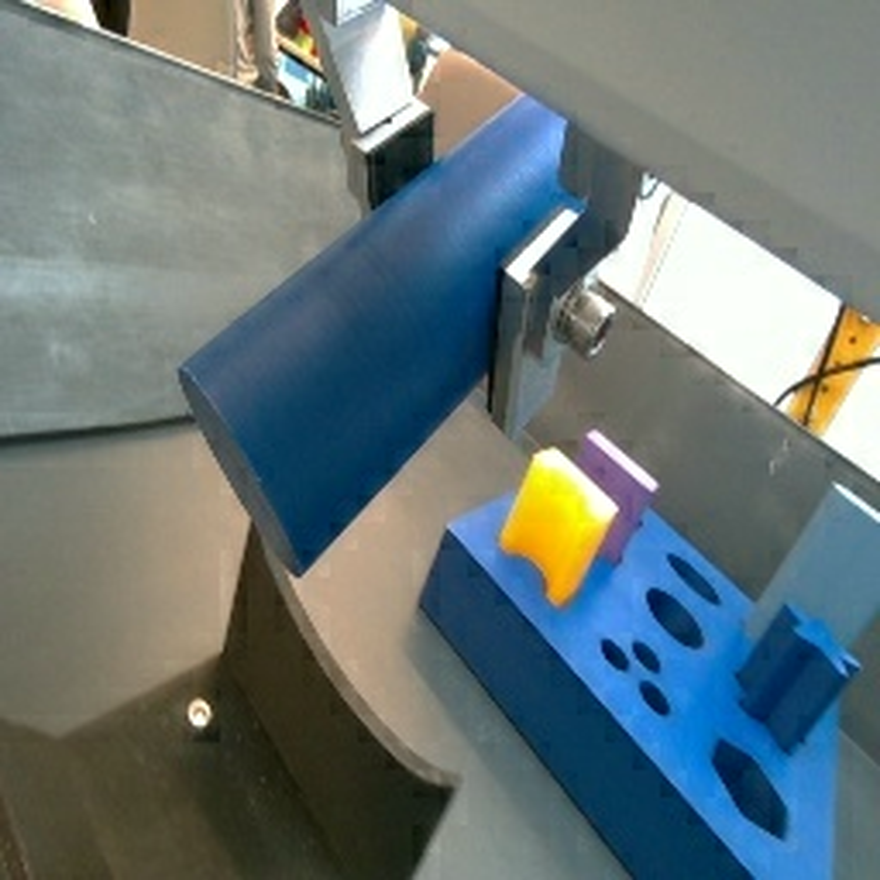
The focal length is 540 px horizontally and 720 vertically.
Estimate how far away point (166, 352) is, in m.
0.37
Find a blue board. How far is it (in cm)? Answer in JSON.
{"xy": [627, 696], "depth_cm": 28.9}
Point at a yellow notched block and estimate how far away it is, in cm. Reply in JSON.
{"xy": [562, 517], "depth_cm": 32.4}
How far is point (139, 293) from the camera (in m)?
0.36
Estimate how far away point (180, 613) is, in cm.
27.2
